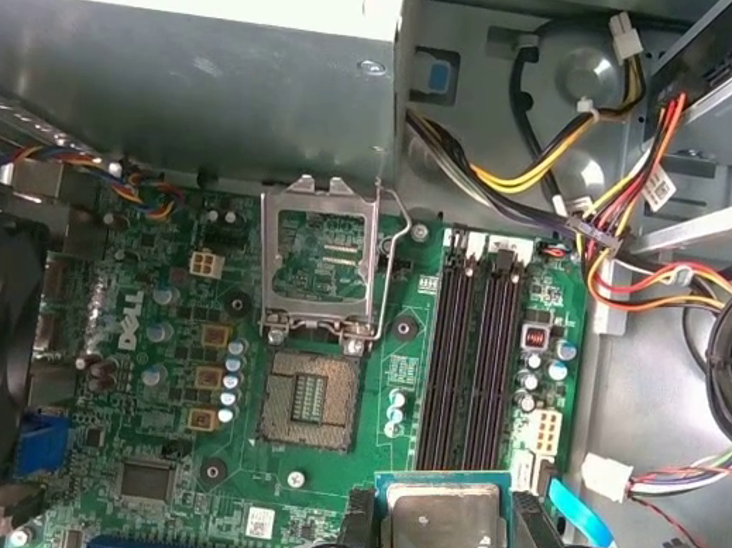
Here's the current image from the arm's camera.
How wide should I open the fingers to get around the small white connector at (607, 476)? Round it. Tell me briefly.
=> I'd estimate 2 cm.
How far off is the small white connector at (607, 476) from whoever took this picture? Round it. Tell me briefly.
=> The camera is 25 cm from the small white connector at (607, 476).
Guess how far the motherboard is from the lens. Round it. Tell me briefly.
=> Estimated at 24 cm.
